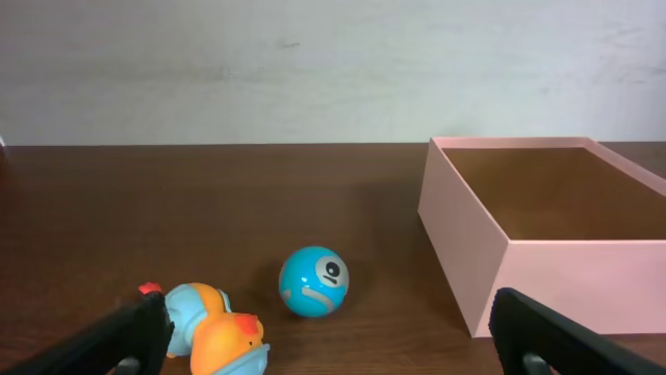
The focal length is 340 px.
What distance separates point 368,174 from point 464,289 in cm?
26.4

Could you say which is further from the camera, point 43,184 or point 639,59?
point 639,59

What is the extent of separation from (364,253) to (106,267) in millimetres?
265

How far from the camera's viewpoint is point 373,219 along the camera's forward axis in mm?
419

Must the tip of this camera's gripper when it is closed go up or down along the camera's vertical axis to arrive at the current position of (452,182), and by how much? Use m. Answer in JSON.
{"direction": "up", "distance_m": 0.039}

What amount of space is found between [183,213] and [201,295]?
207 mm

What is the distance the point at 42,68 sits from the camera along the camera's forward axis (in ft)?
1.742

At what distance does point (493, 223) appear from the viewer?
24.0 centimetres

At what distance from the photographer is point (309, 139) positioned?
61.7cm

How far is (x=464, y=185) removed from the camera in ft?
0.957

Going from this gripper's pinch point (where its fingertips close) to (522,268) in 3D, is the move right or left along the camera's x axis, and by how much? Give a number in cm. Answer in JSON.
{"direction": "right", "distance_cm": 13.3}

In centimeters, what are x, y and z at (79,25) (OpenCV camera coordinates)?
(-38.3, -24.5, 50.4)

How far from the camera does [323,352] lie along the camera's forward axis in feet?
0.863

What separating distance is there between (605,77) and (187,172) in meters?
0.726

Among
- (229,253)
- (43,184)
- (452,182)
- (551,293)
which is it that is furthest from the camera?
(43,184)

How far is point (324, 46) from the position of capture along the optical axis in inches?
21.19

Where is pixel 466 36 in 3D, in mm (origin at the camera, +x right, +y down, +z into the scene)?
(214, -244, 542)

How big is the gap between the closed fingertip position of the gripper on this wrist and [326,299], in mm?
174

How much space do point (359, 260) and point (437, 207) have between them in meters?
0.100

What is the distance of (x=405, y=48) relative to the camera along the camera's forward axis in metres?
0.546

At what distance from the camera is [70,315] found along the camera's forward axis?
289 millimetres

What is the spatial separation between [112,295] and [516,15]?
65.7 centimetres

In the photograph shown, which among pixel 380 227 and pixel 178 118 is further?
pixel 178 118

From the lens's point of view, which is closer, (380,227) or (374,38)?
(380,227)

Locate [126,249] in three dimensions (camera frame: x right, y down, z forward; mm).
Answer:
(-225, 66, 363)

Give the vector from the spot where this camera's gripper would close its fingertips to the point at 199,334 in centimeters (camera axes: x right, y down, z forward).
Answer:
(-8.8, 6.3, 12.6)

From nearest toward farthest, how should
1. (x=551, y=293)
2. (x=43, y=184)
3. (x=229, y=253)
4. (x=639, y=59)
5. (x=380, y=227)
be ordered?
(x=551, y=293), (x=229, y=253), (x=380, y=227), (x=43, y=184), (x=639, y=59)
